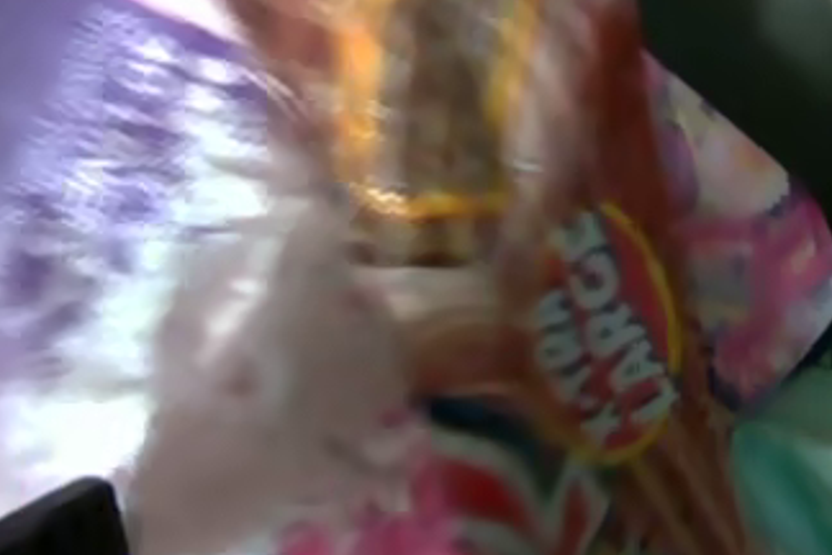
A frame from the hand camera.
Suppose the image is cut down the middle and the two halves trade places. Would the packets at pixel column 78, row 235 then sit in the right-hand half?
yes

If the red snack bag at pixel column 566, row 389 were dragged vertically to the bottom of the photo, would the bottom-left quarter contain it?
no

